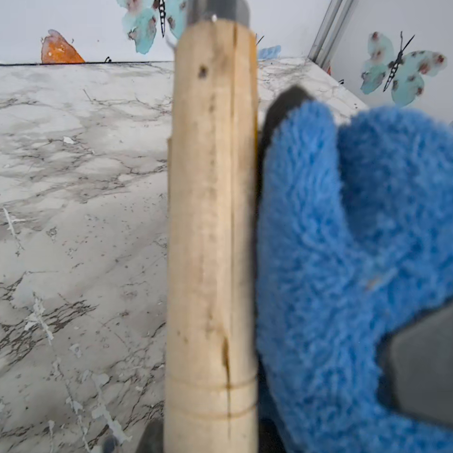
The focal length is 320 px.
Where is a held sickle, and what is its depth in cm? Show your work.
Position in the image: (209, 259)
Endpoints: (168, 248), (254, 248)
Size in the image = 254 - 168 = 86 px
Actual size ≈ 1.8 cm
Distance = focal length × actual size / size in the image = 320 × 1.8 / 86 = 6.7 cm
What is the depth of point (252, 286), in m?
0.069
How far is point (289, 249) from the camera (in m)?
0.060
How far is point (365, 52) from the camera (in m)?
0.600
